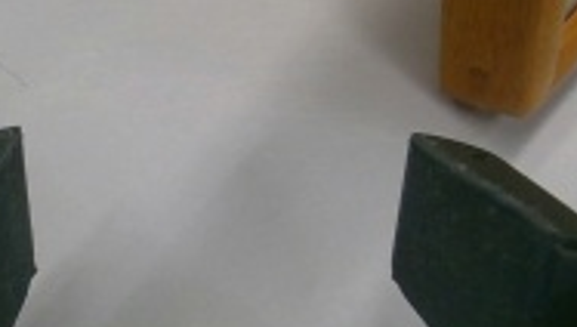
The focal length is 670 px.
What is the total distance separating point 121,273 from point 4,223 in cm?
4.0

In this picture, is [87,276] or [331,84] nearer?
[87,276]

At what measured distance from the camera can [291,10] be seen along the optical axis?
172 millimetres

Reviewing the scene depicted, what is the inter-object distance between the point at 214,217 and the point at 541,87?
3.01 inches

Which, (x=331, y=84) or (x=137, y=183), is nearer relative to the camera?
(x=137, y=183)

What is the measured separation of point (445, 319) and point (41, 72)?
9.8 cm

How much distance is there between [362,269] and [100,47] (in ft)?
0.25

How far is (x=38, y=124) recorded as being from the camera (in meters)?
0.14

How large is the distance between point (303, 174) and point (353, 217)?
1.4 cm

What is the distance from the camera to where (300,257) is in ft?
0.44

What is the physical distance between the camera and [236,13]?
0.17 metres

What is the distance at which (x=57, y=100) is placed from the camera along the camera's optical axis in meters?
0.14

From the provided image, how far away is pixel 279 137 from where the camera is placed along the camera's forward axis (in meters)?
0.15

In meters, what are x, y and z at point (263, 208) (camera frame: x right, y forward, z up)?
(-0.006, 0.139, -0.009)

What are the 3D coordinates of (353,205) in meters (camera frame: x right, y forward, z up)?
(0.013, 0.145, -0.009)

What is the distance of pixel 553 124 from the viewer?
17.3 centimetres

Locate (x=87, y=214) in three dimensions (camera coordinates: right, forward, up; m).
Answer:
(-0.040, 0.127, -0.010)

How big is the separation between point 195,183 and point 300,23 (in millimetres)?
55

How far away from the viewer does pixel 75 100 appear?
0.14m

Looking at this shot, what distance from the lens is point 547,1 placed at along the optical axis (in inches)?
5.65
